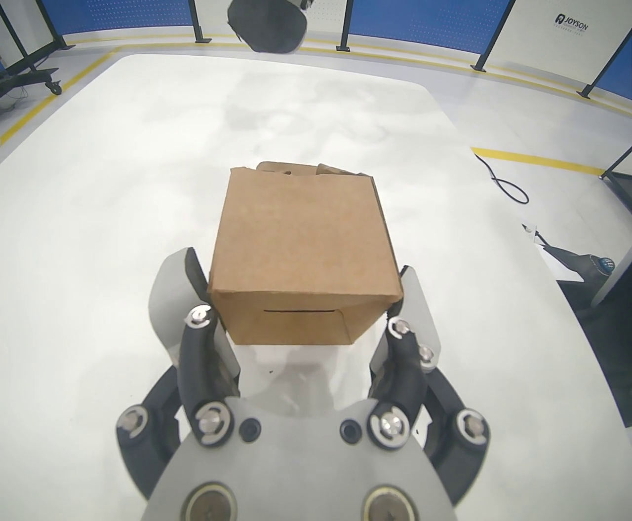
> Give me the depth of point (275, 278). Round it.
9 centimeters
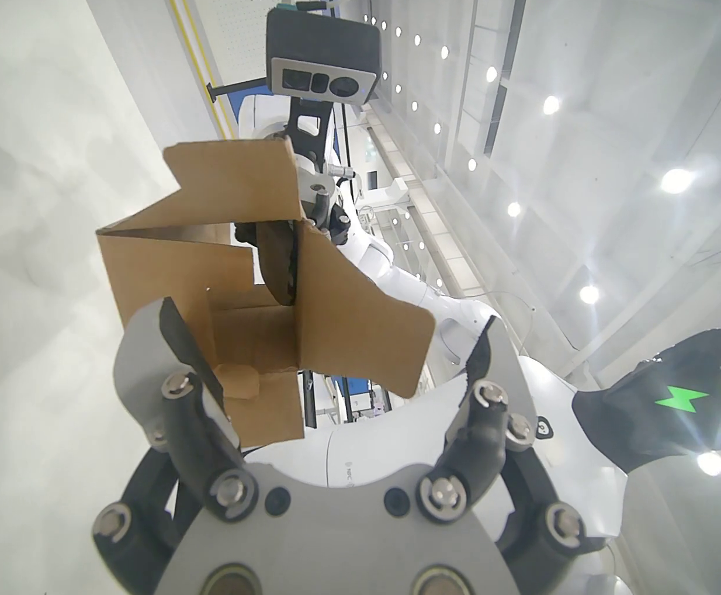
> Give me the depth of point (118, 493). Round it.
26 centimeters
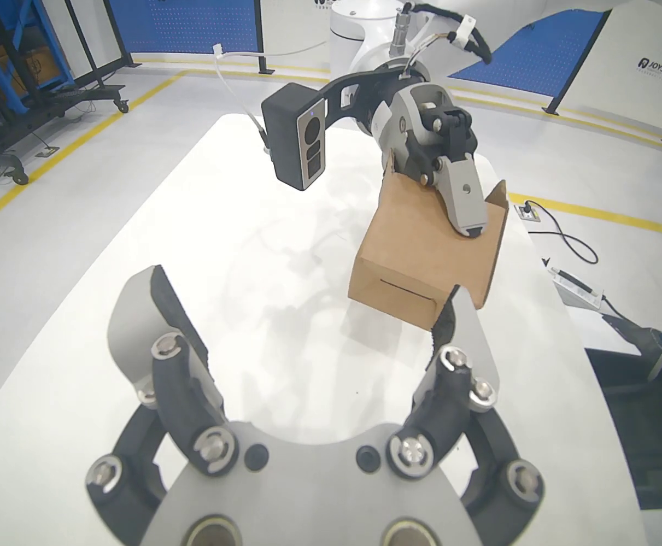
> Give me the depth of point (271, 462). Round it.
5 centimeters
